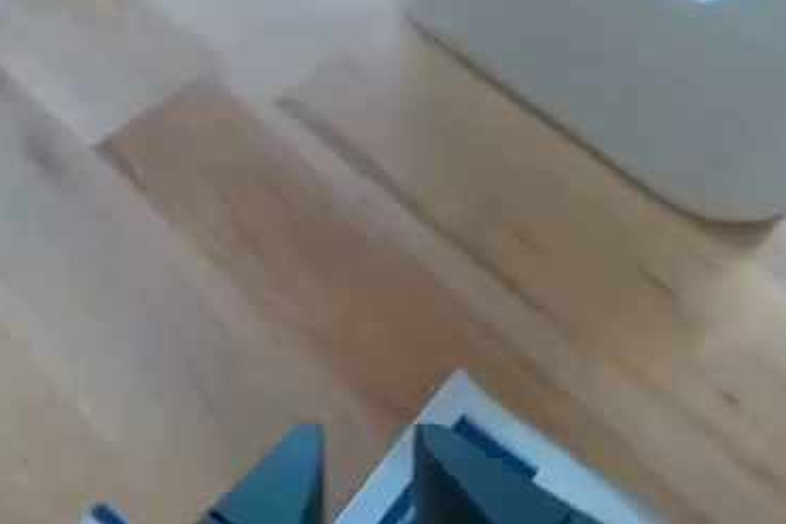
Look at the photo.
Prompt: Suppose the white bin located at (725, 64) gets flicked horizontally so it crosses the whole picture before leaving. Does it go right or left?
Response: Left.

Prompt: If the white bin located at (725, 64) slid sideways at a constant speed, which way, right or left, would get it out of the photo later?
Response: Left.

